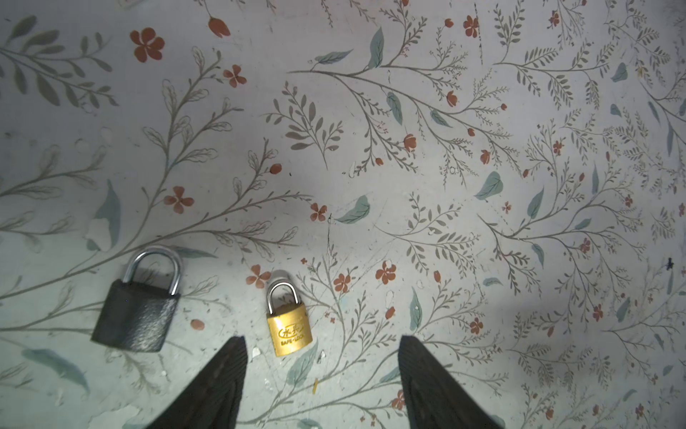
Q1. What's the camera's distance to the silver shackle @ 177,270? Use centimetres. Leave out the unit.
A1. 13.2

Q2. Locate a steel shackle and estimate the distance from the camera (centimetres).
A2. 284,284, 15.7cm

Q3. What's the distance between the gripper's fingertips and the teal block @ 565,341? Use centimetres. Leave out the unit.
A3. not in frame

